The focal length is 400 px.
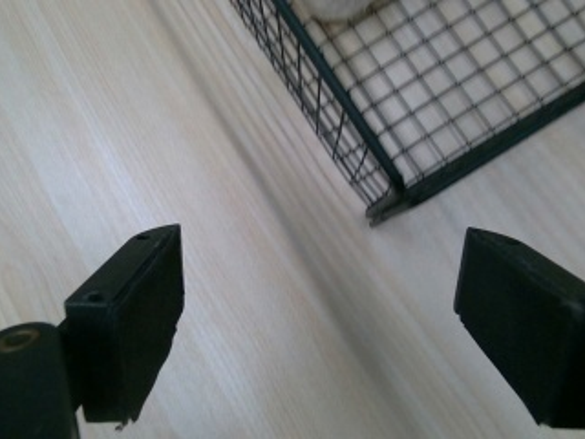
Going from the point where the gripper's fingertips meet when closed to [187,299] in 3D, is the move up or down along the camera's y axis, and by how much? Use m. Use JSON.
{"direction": "down", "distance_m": 0.030}

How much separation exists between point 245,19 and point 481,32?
4.38 inches

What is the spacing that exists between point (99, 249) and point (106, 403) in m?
0.132

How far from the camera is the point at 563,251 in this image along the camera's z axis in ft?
0.571

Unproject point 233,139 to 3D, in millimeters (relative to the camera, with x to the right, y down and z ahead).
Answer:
(-28, -37, 186)

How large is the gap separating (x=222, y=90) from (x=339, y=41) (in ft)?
0.198

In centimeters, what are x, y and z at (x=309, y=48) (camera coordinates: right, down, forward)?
(0.5, -4.5, 10.5)

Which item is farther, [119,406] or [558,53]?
[558,53]

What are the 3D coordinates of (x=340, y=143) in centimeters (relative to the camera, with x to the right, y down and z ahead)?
(2.2, -3.5, 18.4)

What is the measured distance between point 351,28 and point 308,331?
0.143 metres

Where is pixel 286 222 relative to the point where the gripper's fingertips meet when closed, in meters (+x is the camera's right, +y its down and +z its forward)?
(-0.009, -0.005, 0.069)

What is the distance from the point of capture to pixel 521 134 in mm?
178

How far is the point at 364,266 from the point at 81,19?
0.608 ft

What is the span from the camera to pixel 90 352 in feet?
0.211

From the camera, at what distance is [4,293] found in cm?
18.4

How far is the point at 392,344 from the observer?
0.174 m

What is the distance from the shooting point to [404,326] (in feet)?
0.571

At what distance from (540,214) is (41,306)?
231 mm

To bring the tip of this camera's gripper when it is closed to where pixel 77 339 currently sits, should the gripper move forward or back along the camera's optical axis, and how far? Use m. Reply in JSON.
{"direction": "back", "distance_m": 0.049}

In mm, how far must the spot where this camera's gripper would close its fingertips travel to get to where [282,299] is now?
72

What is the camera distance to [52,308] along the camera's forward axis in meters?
0.182

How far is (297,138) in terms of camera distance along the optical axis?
0.185 m

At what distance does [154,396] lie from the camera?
17.6 cm

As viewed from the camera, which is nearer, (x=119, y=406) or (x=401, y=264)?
(x=119, y=406)
